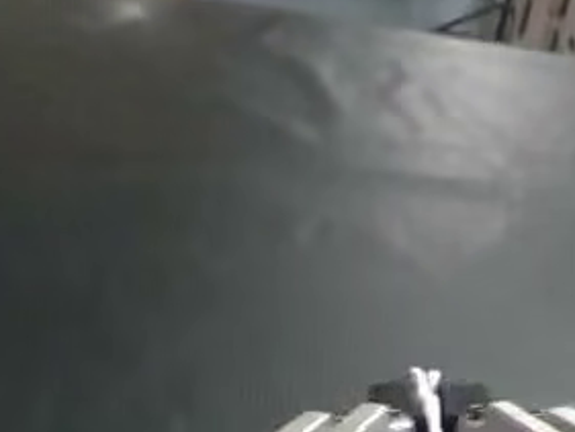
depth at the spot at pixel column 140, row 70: 412 mm
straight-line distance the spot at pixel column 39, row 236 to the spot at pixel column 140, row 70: 151 mm
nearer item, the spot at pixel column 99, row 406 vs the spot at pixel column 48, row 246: the spot at pixel column 99, row 406
